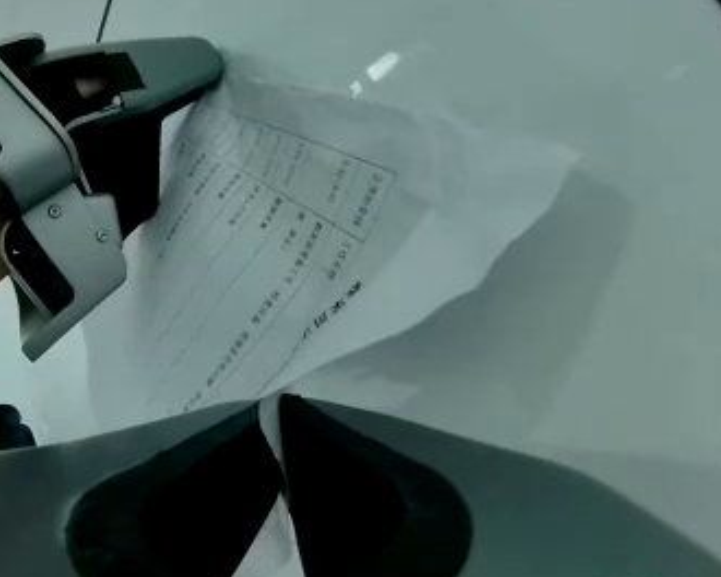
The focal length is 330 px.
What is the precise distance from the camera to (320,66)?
4.69 inches

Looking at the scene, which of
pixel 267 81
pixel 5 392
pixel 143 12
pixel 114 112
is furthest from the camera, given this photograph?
pixel 5 392

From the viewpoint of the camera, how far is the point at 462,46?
8.8 centimetres

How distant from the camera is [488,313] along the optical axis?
0.392 ft

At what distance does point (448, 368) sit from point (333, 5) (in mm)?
149

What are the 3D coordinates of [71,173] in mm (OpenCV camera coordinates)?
(-104, -40, 85)

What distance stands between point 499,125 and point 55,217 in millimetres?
170

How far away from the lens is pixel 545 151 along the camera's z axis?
10.7 centimetres

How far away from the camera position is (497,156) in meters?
0.113

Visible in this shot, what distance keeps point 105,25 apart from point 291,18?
51.2cm

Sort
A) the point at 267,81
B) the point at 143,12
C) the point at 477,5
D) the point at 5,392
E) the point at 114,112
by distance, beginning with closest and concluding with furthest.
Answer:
the point at 477,5, the point at 114,112, the point at 267,81, the point at 143,12, the point at 5,392

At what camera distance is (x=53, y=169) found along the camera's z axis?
3.03 inches

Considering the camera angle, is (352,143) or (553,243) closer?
(553,243)

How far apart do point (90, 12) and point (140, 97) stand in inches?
110.09

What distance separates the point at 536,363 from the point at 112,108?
0.611 feet

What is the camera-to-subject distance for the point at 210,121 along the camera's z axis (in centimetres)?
16.4

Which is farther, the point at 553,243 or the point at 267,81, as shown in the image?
the point at 267,81

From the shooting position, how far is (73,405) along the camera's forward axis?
2103 mm

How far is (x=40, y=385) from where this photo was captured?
6.345 ft

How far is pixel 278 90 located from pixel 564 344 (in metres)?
0.152

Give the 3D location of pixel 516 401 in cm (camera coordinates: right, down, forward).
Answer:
(5.0, 3.6, 10.5)

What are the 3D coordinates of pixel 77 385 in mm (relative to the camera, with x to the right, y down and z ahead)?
(-2350, 944, 2165)

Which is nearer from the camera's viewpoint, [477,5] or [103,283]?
[477,5]
